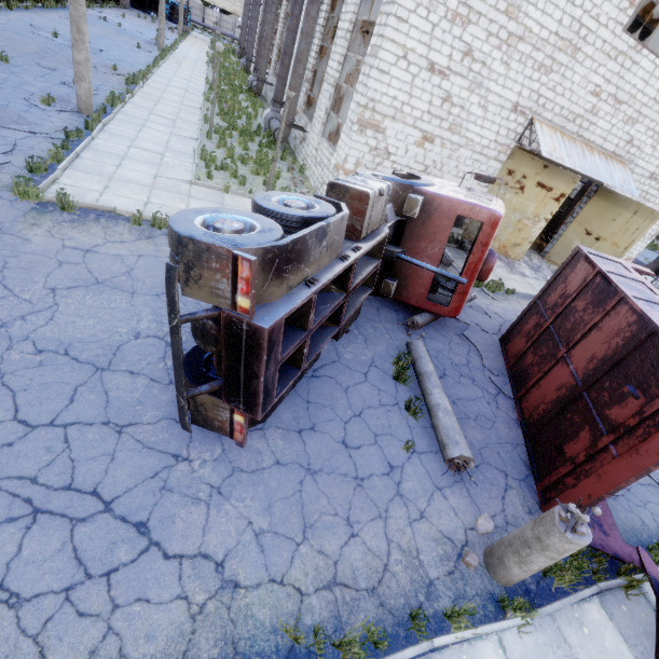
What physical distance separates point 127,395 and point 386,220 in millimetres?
5934

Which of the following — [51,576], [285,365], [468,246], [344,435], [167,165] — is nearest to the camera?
[51,576]

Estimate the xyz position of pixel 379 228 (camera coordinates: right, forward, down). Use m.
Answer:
(1.04, 7.20, -2.12)

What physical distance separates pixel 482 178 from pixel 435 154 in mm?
5206

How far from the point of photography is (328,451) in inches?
209

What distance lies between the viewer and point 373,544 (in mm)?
4465

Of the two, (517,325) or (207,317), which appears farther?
(517,325)

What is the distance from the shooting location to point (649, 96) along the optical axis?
43.5ft

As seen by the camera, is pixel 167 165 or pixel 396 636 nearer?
pixel 396 636

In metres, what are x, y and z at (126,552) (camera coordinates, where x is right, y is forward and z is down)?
(-2.10, 3.61, 2.32)

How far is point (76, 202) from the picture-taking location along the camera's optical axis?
316 inches

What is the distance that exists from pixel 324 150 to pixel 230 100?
43.0ft

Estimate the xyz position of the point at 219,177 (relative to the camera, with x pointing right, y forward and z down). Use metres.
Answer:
(-3.92, 12.44, -5.43)

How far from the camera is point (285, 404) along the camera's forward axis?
5.71 meters

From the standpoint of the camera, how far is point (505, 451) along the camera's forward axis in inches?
259

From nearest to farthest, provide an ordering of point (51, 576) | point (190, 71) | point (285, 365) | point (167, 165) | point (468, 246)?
point (51, 576) → point (285, 365) → point (167, 165) → point (468, 246) → point (190, 71)

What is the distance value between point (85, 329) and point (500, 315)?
1117 centimetres

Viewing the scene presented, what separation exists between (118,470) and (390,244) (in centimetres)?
680

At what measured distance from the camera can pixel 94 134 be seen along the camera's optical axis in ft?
37.0

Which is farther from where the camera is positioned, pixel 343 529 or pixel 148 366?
pixel 148 366

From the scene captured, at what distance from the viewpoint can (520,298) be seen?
13.3 m

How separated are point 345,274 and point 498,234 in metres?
12.4

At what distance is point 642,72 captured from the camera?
12.6 m
